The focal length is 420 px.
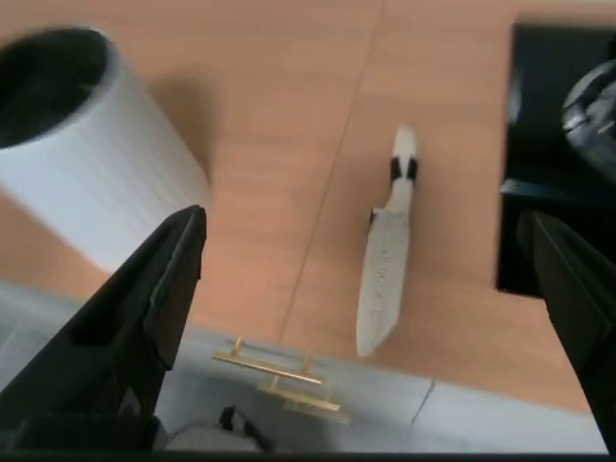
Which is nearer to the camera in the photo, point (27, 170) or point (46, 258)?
point (27, 170)

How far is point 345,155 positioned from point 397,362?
245 millimetres

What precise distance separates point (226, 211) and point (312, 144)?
133 mm

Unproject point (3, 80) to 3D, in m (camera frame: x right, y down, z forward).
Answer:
(-0.253, -0.126, 0.362)

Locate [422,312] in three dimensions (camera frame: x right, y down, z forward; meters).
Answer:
(0.111, 0.079, 0.398)

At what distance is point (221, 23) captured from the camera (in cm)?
66.0

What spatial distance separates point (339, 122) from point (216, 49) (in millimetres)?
246

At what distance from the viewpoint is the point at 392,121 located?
51.3 cm

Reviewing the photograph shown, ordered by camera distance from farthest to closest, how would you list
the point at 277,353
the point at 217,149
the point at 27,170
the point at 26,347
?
the point at 26,347, the point at 217,149, the point at 277,353, the point at 27,170

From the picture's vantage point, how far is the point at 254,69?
0.597 m

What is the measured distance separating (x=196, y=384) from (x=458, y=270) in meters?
1.010

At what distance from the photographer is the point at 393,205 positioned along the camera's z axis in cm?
44.2

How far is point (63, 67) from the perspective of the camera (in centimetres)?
36.4

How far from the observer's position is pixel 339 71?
56.9 cm

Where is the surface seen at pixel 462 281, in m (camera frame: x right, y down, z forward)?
(0.153, 0.050, 0.405)

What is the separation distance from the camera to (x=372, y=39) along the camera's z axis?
589mm

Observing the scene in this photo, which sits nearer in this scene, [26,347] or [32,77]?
[32,77]

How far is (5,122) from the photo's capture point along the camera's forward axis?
349mm

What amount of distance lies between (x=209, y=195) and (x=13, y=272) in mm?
242

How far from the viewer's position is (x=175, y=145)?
0.432m

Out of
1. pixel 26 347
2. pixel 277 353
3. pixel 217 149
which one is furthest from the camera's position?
pixel 26 347

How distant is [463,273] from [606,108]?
0.270 m
